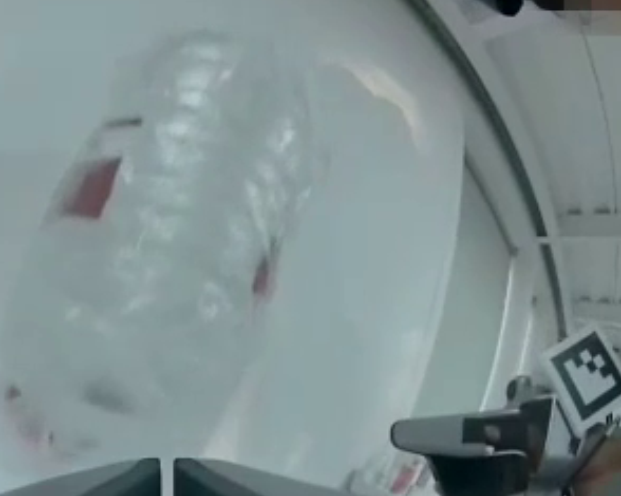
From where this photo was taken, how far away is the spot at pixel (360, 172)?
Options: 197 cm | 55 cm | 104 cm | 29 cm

104 cm

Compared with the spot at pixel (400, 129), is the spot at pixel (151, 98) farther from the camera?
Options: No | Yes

No

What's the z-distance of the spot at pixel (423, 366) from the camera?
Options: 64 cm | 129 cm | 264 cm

129 cm

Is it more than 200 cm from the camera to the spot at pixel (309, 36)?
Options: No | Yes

No

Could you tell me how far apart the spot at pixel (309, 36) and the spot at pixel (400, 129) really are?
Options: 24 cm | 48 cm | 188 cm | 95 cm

48 cm

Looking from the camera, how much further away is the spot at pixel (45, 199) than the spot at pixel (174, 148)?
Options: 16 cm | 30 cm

16 cm

